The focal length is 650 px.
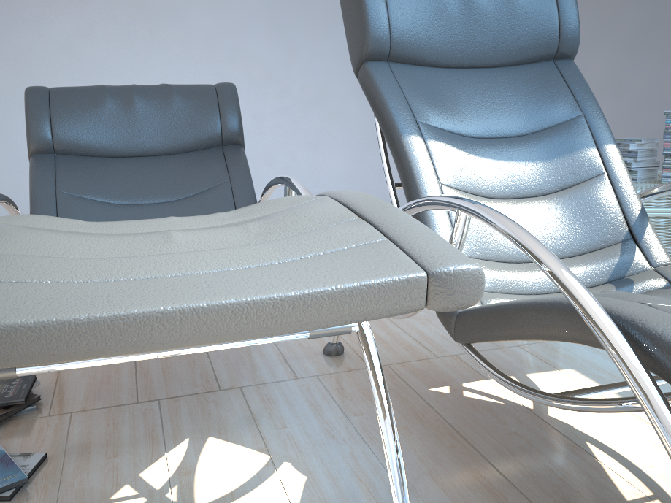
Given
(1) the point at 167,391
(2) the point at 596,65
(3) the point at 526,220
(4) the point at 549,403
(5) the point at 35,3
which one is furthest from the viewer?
(2) the point at 596,65

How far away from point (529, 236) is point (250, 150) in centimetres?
328

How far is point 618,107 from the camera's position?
391cm

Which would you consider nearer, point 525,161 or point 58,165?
point 525,161

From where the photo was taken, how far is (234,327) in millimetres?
628

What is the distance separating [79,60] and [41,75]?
232mm

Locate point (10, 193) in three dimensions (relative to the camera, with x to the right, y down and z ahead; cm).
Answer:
(-193, -35, 381)

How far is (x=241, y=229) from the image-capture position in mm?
933

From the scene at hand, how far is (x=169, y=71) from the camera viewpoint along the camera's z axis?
12.9ft

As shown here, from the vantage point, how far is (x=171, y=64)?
3.94m

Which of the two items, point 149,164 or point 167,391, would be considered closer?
point 167,391

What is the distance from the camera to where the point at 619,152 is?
186 cm

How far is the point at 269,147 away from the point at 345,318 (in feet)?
12.1

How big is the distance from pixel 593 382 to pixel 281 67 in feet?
9.51

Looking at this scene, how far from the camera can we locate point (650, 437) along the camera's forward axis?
1684 mm

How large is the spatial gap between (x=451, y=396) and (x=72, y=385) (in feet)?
3.94

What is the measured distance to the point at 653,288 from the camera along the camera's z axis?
5.41 feet

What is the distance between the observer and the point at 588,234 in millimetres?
1750

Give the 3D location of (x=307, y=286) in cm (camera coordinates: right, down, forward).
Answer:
(-3, 4, 65)

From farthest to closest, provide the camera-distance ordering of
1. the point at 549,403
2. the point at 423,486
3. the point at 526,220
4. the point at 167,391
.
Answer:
1. the point at 167,391
2. the point at 526,220
3. the point at 423,486
4. the point at 549,403

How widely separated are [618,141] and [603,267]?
1.29 metres

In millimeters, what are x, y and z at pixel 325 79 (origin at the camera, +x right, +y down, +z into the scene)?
(-68, -1128, 4254)

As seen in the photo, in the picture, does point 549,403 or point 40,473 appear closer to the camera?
point 549,403
